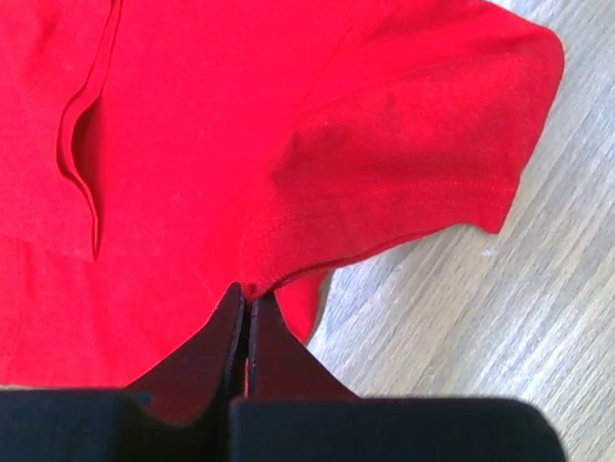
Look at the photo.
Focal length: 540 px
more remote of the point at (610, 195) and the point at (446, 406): The point at (610, 195).
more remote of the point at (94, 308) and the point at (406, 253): The point at (94, 308).
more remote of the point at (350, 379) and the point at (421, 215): The point at (350, 379).
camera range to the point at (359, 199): 211 millimeters.
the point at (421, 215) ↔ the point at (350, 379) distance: 87 millimeters.
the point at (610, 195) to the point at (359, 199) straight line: 98 millimeters.
